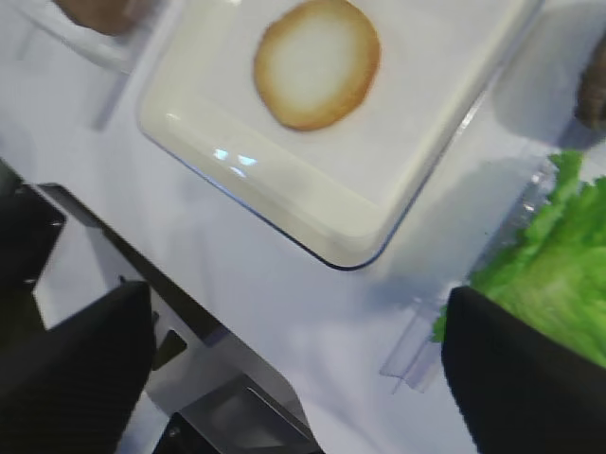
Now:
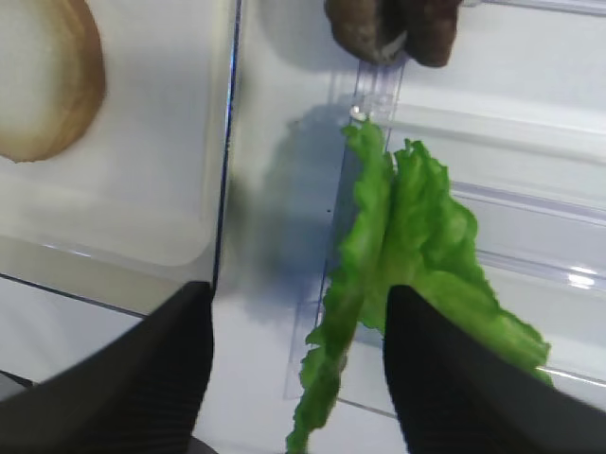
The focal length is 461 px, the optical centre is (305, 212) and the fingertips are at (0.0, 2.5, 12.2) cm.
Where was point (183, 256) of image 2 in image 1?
[354, 230]
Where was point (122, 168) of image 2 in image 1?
[346, 155]
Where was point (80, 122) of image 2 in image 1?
[338, 115]
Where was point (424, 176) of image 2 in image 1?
[597, 199]
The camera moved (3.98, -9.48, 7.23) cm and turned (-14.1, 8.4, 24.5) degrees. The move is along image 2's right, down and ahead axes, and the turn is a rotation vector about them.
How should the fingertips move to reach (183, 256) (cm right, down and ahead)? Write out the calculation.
In image 1: (354, 230)
Lens distortion: small
With the camera's turn undone = (354, 230) rotated by (14.1, -8.4, -24.5) degrees = (267, 111)
Parallax in y = 111 − 256 = -145 px
Pixels from centre = 111 − 212 = -101 px
Depth = (focal length × move down − pixels from centre × move ahead) / parallax = (461 × (-9.48) − (-101) × 7.23) / (-145) = (-4370.28 − (-730.23)) / (-145) = -3640.05 / (-145) = 25.1 cm
Right of the camera = (x − centre x) × depth / focal length = (183 − 305) × 25.1 / 461 = -6.6 cm
Down from the camera = (y − centre y) × depth / focal length = (256 − 212) × 25.1 / 461 = 2.4 cm
From the fingertips = (right, down, depth) − fingertips = (-6.6, 2.4, 25.1) − (0.0, 2.5, 12.2) = (-6.6, -0.1, 12.9) cm
Is that point where the fingertips would close? no
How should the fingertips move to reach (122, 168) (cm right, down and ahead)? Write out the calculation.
In image 1: (346, 155)
Lens distortion: small
With the camera's turn undone = (346, 155) rotated by (14.1, -8.4, -24.5) degrees = (226, 39)
Parallax in y = 39 − 168 = -129 px
Pixels from centre = 39 − 212 = -173 px
Depth = (focal length × move down − pixels from centre × move ahead) / parallax = (461 × (-9.48) − (-173) × 7.23) / (-129) = (-4370.28 − (-1250.79)) / (-129) = -3119.49 / (-129) = 24.2 cm
Right of the camera = (x − centre x) × depth / focal length = (122 − 305) × 24.2 / 461 = -9.6 cm
Down from the camera = (y − centre y) × depth / focal length = (168 − 212) × 24.2 / 461 = -2.3 cm
From the fingertips = (right, down, depth) − fingertips = (-9.6, -2.3, 24.2) − (0.0, 2.5, 12.2) = (-9.6, -4.8, 12.0) cm
Is that point where the fingertips would close? no
